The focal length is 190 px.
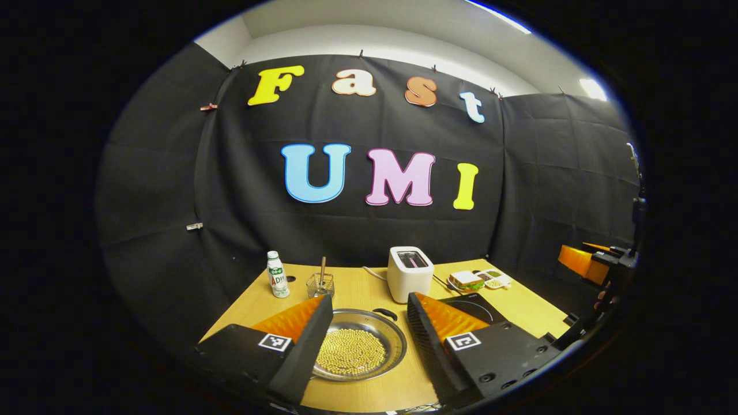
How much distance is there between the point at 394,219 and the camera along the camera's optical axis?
928 millimetres

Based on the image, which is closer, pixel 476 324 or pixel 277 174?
pixel 476 324

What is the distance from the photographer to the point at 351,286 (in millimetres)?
698

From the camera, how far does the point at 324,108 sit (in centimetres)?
78.0

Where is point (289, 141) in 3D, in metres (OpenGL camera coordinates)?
(-0.383, 0.385, -0.789)

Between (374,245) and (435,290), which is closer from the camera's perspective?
(435,290)

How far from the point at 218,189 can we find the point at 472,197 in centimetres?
143.3

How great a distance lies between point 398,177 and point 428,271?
0.544 meters

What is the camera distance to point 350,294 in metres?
0.638

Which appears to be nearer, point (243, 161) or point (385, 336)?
point (385, 336)

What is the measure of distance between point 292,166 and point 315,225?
1.141ft

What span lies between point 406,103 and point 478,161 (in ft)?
1.906

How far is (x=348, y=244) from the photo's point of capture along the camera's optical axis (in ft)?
3.018

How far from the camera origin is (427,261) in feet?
1.970

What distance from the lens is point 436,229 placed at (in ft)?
3.161

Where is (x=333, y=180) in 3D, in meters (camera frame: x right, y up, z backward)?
(-0.162, 0.161, -0.851)

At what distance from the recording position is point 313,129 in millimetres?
795
